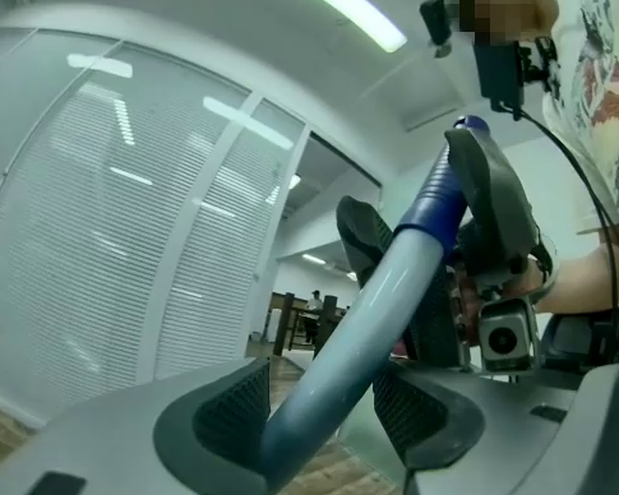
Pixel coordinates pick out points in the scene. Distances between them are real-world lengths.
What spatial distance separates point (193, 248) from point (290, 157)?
90.1cm

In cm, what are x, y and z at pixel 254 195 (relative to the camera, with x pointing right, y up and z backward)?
(-34.1, 32.4, -116.9)

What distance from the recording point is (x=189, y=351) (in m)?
0.84

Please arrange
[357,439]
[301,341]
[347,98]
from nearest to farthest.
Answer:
[357,439]
[347,98]
[301,341]

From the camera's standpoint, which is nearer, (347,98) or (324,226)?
(347,98)

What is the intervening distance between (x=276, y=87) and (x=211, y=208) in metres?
1.19

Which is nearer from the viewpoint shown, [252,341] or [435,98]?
[435,98]

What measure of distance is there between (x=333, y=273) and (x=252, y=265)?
4755 mm

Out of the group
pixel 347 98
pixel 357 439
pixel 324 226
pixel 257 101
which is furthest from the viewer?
pixel 324 226

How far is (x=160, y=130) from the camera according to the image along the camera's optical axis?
910 millimetres

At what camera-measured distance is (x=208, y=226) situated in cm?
100.1

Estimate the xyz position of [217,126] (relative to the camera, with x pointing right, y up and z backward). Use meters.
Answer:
(-0.600, 0.790, -1.099)

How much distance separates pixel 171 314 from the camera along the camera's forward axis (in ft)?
2.72

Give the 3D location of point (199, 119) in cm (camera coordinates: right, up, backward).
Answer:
(-70.9, 83.3, -104.5)

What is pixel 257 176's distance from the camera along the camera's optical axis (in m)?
1.20

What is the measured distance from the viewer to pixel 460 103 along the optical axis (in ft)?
5.73

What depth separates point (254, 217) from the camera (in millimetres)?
1149

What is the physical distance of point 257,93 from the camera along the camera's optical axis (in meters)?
1.26

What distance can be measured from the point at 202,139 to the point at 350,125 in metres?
1.39

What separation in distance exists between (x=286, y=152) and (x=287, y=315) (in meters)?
3.36

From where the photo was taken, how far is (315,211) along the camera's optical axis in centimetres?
412.6
